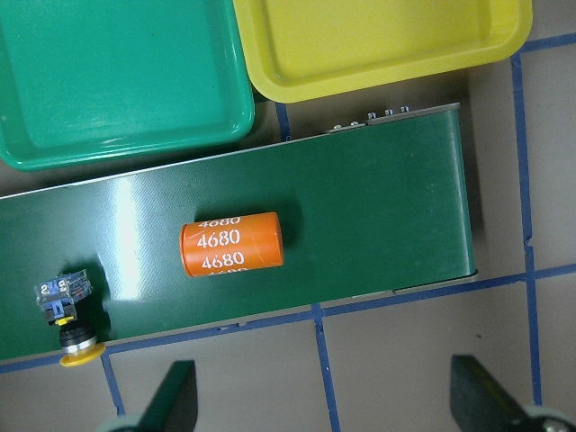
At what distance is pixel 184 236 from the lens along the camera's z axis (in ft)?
1.13

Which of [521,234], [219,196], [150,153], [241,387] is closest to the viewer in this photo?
[219,196]

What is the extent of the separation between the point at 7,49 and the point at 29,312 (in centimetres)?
25.2

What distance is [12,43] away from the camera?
1.309 feet

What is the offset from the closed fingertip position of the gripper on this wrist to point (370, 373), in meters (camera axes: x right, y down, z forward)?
(0.081, 0.120, 0.318)

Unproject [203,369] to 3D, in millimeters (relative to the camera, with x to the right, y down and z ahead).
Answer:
(-97, 172, 473)

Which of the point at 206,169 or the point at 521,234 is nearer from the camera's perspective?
the point at 206,169

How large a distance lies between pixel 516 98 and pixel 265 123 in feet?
0.83

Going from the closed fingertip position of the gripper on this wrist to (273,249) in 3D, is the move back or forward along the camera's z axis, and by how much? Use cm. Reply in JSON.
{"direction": "forward", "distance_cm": 17.7}

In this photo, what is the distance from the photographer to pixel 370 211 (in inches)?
14.51

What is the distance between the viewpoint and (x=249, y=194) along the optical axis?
36.6cm

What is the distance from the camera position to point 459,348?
0.47m

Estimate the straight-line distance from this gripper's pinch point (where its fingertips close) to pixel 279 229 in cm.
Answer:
19.2

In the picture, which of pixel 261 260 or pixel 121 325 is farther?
pixel 121 325

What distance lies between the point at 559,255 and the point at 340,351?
10.29 inches

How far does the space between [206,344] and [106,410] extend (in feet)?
0.48

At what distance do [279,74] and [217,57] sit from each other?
62mm

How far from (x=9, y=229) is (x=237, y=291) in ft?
0.68

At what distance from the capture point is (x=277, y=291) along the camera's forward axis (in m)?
0.38

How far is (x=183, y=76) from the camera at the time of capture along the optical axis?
409mm

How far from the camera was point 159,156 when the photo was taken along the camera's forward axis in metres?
0.42

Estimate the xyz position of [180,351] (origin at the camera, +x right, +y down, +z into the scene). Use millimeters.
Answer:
(-122, 150, 468)

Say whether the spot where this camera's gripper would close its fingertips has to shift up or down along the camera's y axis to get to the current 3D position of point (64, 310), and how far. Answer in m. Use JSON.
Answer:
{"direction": "down", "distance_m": 0.024}

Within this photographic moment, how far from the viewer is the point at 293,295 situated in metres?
0.38

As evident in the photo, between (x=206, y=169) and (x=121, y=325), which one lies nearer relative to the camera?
(x=206, y=169)

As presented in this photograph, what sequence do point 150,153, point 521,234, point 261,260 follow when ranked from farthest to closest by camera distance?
point 521,234
point 150,153
point 261,260

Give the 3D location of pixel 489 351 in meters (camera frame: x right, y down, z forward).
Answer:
(0.228, 0.153, 0.476)
